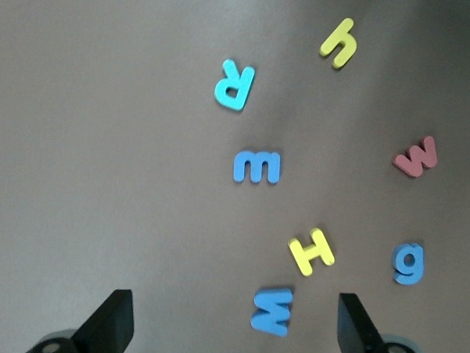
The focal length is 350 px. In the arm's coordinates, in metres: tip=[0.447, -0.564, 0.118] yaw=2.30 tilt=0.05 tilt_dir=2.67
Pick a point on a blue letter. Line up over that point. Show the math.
Blue letter: at (243, 158)
Spot straight below the gripper: (239, 242)
Gap right in the picture ≈ 0.006 m
Gap up in the picture ≈ 0.070 m
Picture right, in the arm's axes = (cos(yaw), sin(yaw)) = (cos(2.30), sin(2.30)) = (-0.666, 0.746)
Picture up, in the arm's axes = (-sin(yaw), cos(yaw)) = (-0.746, -0.666)
Move = gap right × picture right + gap up × picture up = 0.006 × (-0.666, 0.746) + 0.070 × (-0.746, -0.666) = (-0.056, -0.042) m
Target = tip + move = (0.447, -0.564) + (-0.056, -0.042) = (0.391, -0.606) m
Length of the move = √((-0.056)² + (-0.042)²) = 0.070 m
Lined up to begin with (within 0.02 m)? 0.070 ≥ 0.02, so no
